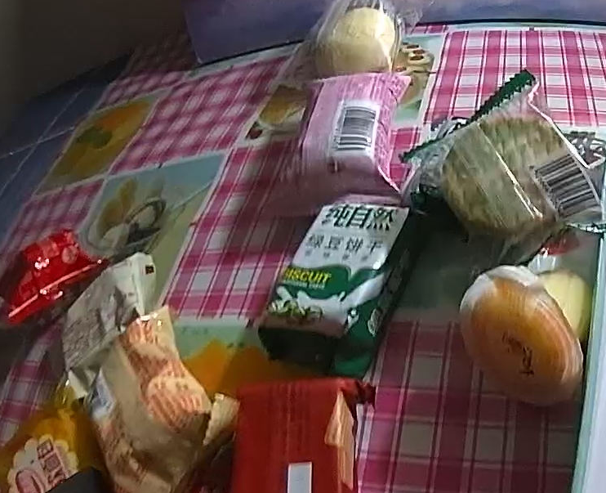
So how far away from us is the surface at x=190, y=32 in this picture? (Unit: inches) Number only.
17.3
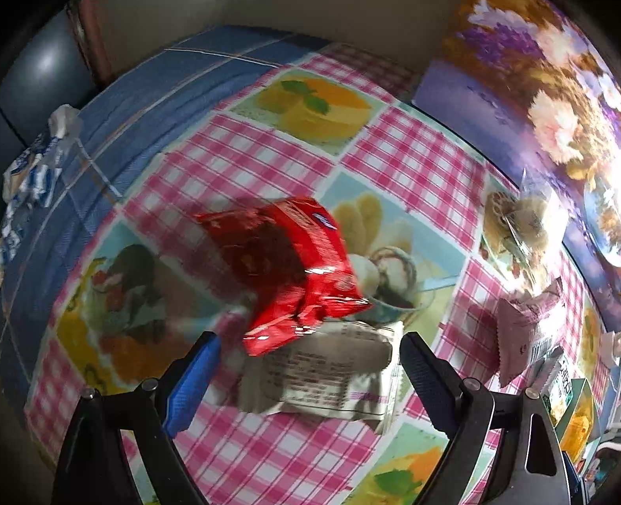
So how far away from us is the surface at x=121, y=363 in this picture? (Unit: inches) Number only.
4.3
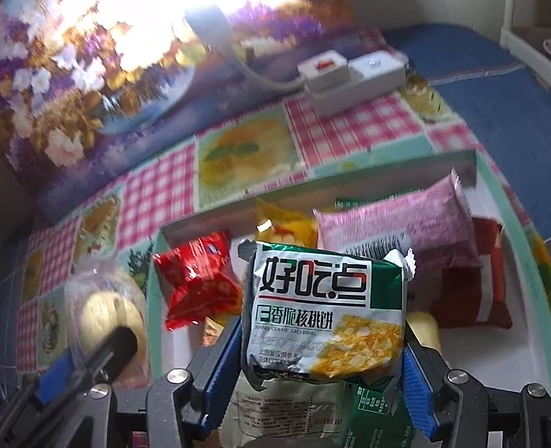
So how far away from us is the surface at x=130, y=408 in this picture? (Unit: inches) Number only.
2.5
